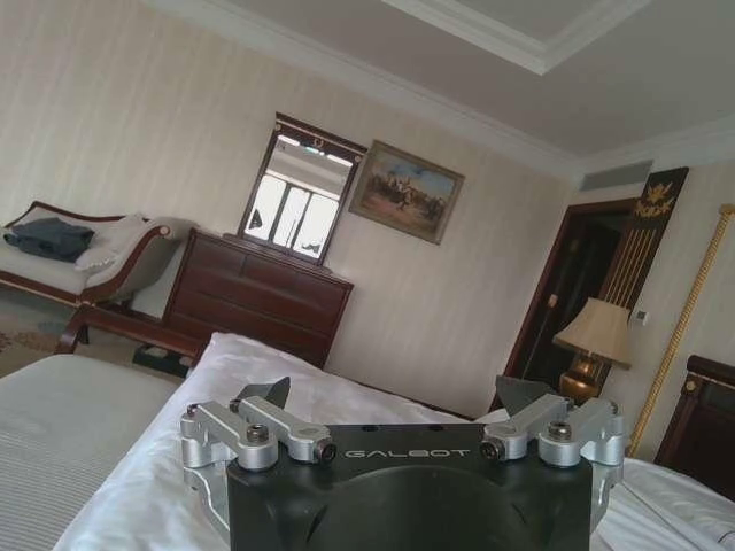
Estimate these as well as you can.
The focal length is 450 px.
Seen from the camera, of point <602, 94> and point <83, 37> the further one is point <83, 37>.
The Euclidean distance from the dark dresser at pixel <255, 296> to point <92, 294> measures 0.97 metres.
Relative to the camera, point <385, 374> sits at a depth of 3.78 metres.
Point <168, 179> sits 3.37 metres from the camera.
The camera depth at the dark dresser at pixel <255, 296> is 3.11 metres.
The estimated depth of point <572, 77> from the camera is 2.65 metres.
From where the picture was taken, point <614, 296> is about 2.90 metres away.
